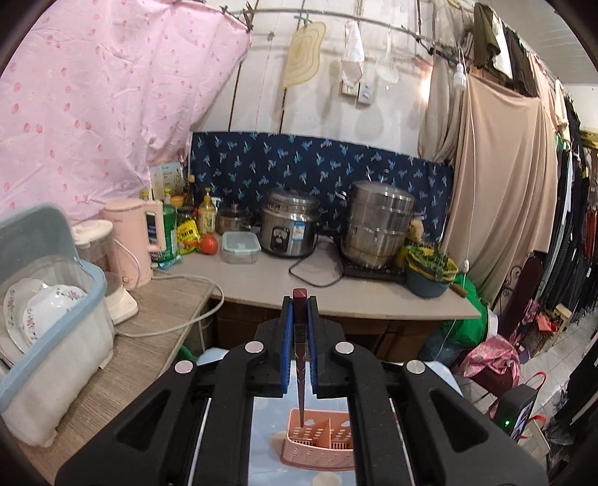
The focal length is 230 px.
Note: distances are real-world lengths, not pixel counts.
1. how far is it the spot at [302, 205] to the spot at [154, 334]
around 700 mm
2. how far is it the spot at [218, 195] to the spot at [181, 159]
around 292 mm
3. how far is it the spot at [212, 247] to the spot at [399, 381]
around 911 mm
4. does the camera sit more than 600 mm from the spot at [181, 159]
yes
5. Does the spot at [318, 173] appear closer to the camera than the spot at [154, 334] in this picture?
no
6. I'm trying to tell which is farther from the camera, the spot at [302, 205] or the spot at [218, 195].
the spot at [218, 195]
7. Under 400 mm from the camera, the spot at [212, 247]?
no
